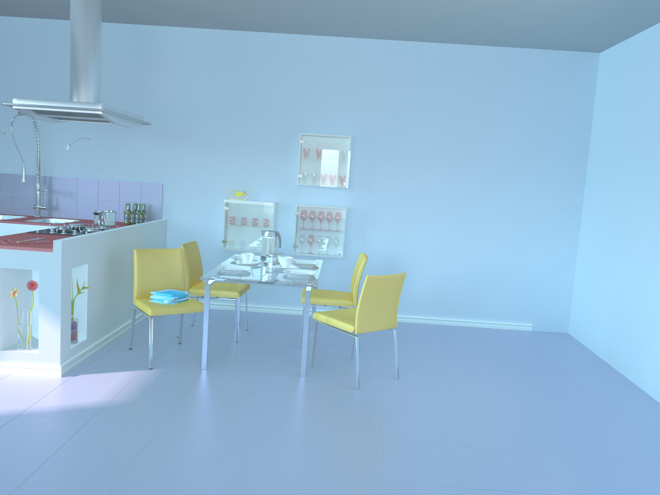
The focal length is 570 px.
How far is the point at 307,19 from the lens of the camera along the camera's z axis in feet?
14.8

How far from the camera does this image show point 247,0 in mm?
4141

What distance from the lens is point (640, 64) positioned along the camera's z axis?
13.8 ft

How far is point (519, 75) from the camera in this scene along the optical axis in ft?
16.4

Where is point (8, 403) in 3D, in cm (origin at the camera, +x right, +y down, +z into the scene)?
(-165, 80, 293)

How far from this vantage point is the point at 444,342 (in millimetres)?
4650

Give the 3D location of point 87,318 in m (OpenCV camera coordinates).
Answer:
(-1.56, 0.46, 3.67)

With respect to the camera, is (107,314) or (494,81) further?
(494,81)

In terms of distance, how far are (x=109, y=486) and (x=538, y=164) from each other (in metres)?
4.28

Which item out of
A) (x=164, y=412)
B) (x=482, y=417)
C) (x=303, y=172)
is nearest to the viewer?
(x=164, y=412)

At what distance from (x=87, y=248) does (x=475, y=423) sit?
8.37ft

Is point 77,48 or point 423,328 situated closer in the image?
point 77,48

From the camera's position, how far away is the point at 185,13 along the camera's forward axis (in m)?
4.58

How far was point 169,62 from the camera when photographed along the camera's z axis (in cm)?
506

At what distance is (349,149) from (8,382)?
10.1 feet

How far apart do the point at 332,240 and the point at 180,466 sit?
2.89m

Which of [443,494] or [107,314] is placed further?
[107,314]

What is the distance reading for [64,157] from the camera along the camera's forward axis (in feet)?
17.0

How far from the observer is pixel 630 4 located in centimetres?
371

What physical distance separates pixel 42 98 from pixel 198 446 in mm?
3919

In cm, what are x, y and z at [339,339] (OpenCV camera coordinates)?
(7, 73, 454)

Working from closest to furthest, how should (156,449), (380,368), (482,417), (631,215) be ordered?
(156,449), (482,417), (380,368), (631,215)

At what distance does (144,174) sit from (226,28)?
1.49m
